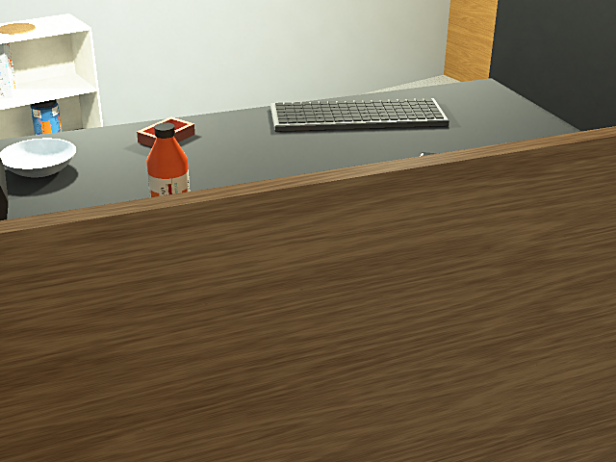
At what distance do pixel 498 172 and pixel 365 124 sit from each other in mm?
960

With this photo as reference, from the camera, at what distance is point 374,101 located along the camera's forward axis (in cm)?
177.7

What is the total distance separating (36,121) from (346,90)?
225.0cm

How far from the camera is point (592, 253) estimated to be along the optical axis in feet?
2.715

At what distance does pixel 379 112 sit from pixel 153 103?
7.321ft

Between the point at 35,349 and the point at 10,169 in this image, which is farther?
the point at 10,169

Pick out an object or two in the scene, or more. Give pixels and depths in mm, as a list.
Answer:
- keyboard (357, 115): 1708 mm

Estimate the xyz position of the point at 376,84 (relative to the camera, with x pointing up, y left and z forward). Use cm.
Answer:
(79.2, -37.1, 447.0)

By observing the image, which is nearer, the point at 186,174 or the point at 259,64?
the point at 186,174

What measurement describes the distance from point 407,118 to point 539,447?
2.931 ft

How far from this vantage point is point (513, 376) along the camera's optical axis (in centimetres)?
87.3

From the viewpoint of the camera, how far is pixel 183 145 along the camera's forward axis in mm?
1605

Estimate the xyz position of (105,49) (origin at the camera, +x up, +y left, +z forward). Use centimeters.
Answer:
(77.2, 86.2, 352.4)

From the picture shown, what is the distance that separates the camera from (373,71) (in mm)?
4421

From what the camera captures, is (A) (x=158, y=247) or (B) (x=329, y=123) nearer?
(A) (x=158, y=247)

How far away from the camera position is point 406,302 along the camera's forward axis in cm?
77.0

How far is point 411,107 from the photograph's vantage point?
1751 millimetres

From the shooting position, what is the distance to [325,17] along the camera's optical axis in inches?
161.39
